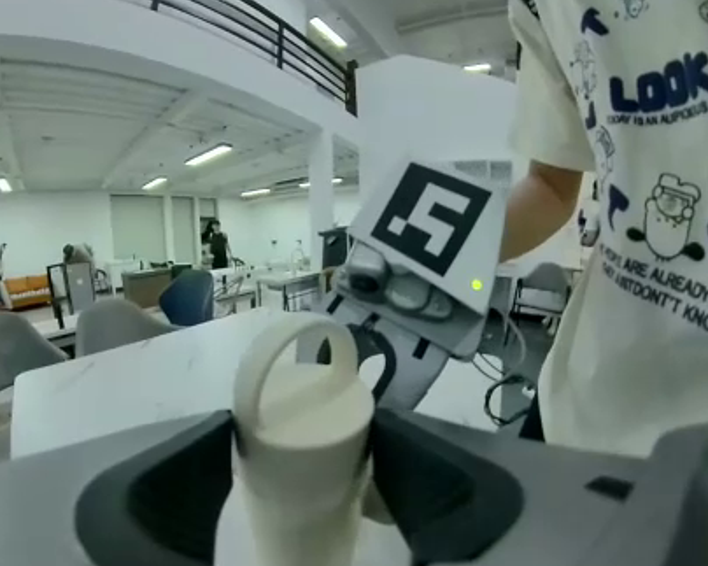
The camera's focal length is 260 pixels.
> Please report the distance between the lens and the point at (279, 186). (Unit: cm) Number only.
532.8
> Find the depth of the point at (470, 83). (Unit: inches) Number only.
117.5
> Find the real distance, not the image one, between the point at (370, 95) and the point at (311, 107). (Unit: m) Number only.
1.410
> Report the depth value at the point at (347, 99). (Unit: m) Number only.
3.729
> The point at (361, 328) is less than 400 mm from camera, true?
Yep.
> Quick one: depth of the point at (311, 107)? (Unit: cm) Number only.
274.6
